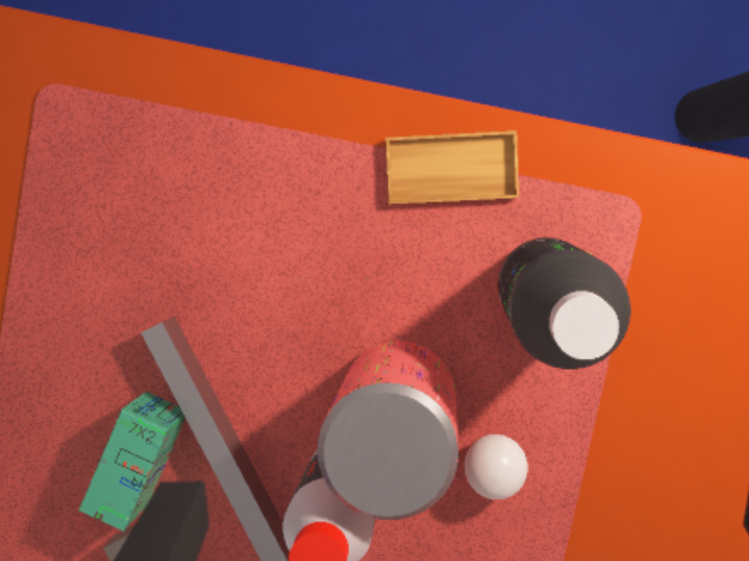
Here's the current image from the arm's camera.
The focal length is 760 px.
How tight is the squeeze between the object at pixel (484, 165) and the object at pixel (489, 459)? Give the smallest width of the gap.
approximately 15 centimeters
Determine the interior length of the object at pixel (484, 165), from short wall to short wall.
approximately 8 centimeters
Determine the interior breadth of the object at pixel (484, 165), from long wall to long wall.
approximately 4 centimeters
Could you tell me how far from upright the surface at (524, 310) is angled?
approximately 33°
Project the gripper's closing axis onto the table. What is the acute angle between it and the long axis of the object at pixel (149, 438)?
approximately 65°
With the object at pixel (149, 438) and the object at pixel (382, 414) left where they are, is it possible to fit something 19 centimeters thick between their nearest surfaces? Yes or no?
no
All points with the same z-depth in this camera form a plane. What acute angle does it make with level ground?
approximately 9°
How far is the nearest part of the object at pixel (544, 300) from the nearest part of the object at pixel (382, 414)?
approximately 5 centimeters
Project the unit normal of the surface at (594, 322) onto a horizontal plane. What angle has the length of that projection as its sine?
approximately 0°
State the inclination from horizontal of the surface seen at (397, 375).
approximately 90°
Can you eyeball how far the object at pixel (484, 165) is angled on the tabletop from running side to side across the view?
approximately 3°
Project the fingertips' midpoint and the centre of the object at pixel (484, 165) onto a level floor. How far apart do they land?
approximately 6 centimeters
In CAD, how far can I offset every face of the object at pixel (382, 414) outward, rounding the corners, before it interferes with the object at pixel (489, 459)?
approximately 2 centimeters
